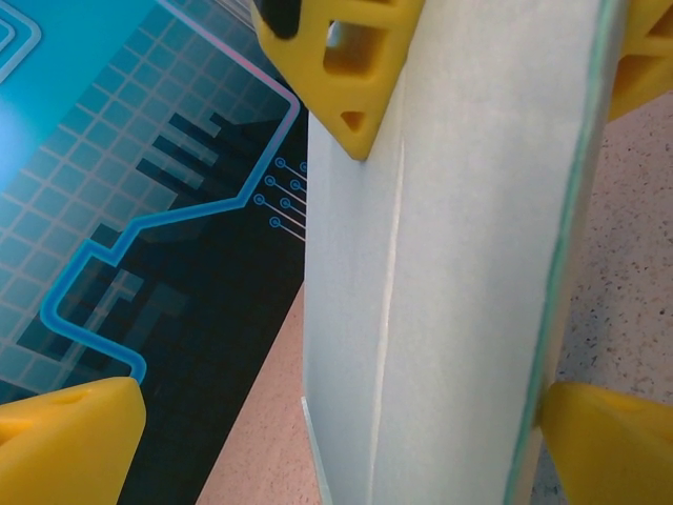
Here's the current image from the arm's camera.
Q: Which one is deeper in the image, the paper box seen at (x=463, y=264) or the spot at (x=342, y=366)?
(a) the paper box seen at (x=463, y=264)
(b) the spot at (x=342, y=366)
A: (b) the spot at (x=342, y=366)
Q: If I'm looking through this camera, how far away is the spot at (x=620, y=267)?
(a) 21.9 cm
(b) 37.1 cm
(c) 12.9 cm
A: (a) 21.9 cm
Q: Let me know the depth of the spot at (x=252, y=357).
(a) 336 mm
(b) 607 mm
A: (b) 607 mm
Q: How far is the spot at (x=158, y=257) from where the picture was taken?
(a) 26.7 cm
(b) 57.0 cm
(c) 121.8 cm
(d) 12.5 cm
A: (b) 57.0 cm
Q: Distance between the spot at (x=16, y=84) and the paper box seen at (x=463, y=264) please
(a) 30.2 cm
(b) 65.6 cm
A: (b) 65.6 cm
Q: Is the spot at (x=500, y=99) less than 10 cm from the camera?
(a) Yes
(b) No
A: (a) Yes
